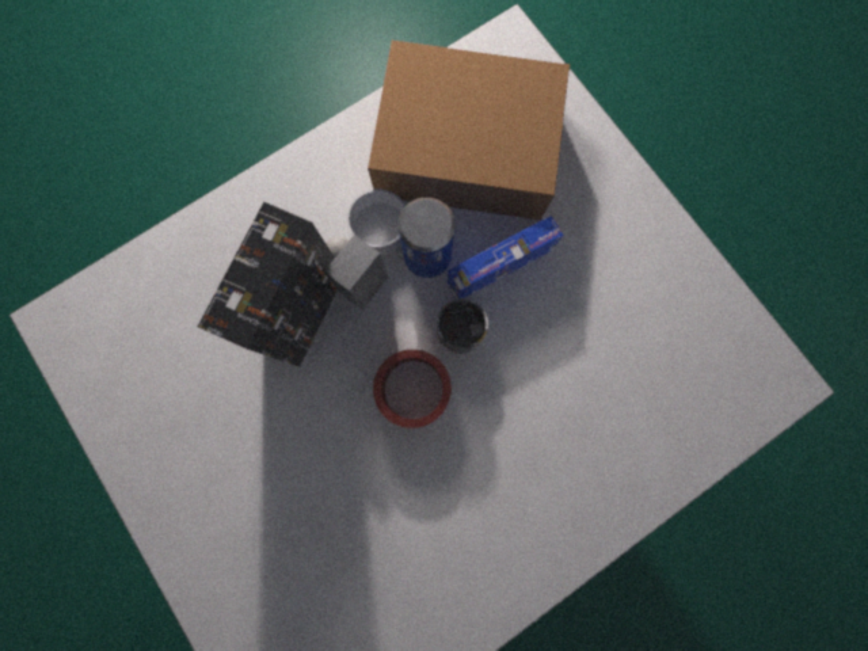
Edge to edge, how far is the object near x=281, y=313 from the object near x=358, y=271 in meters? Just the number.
0.007
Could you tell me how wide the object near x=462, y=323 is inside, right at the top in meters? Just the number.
0.059
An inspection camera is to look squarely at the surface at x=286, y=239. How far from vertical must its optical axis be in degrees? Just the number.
0
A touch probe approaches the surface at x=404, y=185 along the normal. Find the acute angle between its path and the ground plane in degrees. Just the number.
0
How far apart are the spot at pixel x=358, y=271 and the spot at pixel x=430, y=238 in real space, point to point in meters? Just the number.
0.091
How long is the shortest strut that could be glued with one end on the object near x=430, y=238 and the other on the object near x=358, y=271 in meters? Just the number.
0.029
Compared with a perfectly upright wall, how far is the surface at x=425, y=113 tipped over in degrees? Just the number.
90
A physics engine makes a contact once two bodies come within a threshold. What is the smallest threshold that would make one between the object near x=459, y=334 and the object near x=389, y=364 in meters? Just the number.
0.021
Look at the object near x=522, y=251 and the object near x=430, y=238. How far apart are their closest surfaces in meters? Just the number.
0.014
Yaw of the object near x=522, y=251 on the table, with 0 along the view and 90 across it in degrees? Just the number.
61
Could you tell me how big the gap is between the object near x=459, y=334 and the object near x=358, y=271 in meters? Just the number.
0.090
